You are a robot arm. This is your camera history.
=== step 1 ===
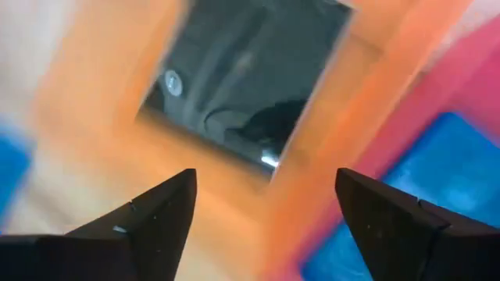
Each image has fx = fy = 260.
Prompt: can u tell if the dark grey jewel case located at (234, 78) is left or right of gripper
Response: Left.

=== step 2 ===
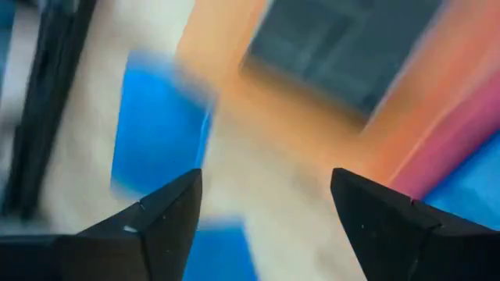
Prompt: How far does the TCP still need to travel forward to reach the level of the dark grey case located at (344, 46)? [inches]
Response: 5 inches.

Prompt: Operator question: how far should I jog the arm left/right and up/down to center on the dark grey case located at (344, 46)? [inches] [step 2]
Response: 3 inches right, 2 inches up.

